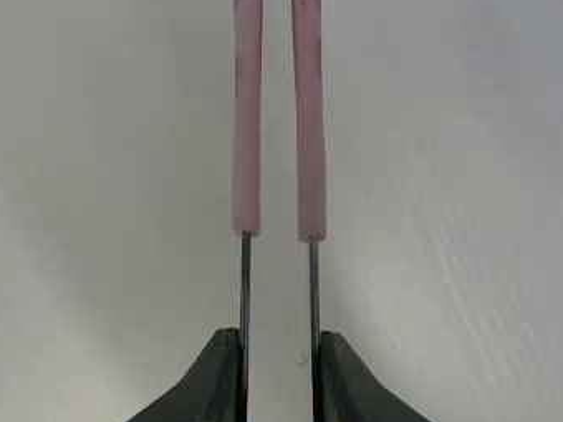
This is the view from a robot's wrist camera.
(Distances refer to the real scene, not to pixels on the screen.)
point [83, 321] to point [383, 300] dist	12.9 centimetres
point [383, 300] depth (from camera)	27.6 centimetres
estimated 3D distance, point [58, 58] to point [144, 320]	11.4 centimetres
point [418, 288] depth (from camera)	27.6 centimetres
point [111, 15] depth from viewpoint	27.3 centimetres
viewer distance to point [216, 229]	27.5 centimetres
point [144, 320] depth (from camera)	27.6 centimetres
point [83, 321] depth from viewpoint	27.6 centimetres
